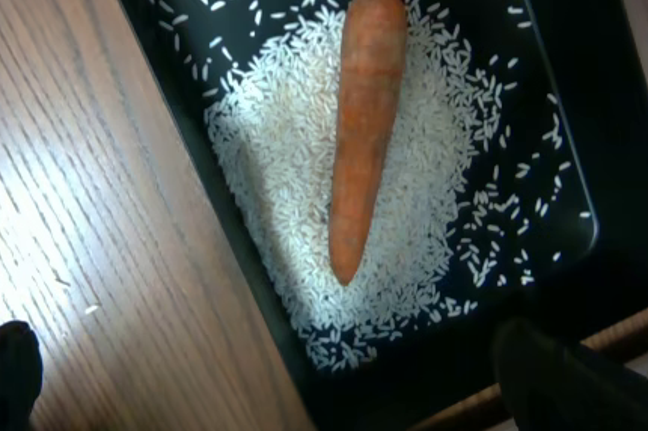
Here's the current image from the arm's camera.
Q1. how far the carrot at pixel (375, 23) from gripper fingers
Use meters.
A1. 0.149

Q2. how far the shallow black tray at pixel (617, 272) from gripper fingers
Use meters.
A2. 0.230

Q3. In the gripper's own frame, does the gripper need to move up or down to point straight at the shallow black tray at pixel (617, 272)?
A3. down

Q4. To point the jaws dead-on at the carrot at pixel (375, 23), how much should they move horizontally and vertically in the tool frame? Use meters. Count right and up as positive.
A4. 0.046, 0.039

